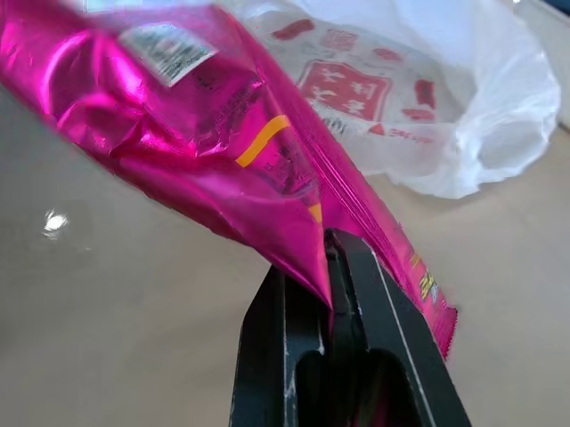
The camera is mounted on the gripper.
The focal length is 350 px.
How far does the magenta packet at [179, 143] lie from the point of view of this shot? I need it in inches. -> 3.2 in
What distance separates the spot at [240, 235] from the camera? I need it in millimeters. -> 70 mm
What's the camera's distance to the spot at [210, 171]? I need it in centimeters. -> 7.9 cm
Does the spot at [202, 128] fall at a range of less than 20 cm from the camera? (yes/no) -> yes
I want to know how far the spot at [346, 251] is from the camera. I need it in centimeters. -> 7.4 cm
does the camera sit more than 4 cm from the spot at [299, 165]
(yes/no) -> yes
